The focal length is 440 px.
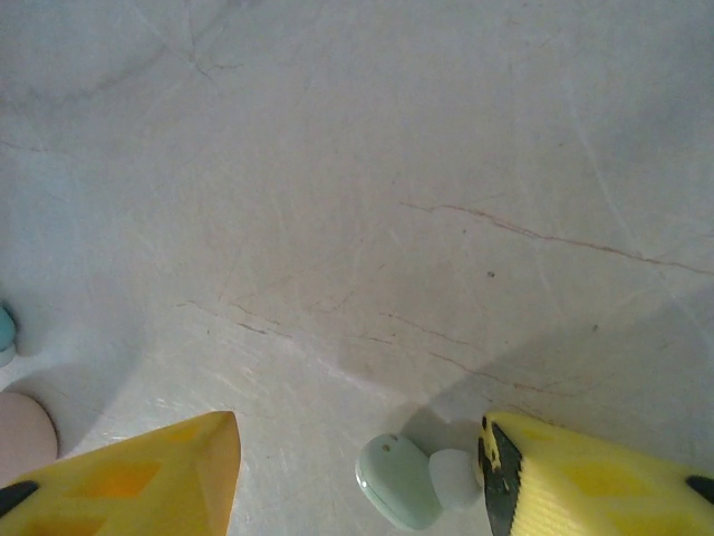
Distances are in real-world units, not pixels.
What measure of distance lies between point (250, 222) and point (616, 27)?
0.085 metres

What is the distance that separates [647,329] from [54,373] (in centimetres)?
19.2

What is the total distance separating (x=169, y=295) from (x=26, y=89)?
0.084m

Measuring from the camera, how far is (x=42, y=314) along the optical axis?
16.2cm

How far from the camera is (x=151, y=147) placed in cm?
12.2

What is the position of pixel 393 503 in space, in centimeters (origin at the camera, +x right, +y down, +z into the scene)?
(0.9, 5.0, 9.3)

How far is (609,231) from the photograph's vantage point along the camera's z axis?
0.078m

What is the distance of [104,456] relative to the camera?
71mm

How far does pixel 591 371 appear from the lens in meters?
0.083

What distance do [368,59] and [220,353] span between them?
0.284 ft

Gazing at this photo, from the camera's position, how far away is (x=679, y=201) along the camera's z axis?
72mm

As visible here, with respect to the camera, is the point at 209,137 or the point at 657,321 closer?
the point at 657,321

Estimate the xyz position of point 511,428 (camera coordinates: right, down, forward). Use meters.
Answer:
(0.029, 0.029, 0.080)

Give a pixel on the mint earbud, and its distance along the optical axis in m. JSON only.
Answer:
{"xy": [397, 481], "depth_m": 0.093}

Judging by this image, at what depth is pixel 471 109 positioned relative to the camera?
84 millimetres

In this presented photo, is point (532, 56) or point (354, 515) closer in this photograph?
point (532, 56)

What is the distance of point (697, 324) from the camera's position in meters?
0.075

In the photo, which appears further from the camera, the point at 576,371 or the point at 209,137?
the point at 209,137
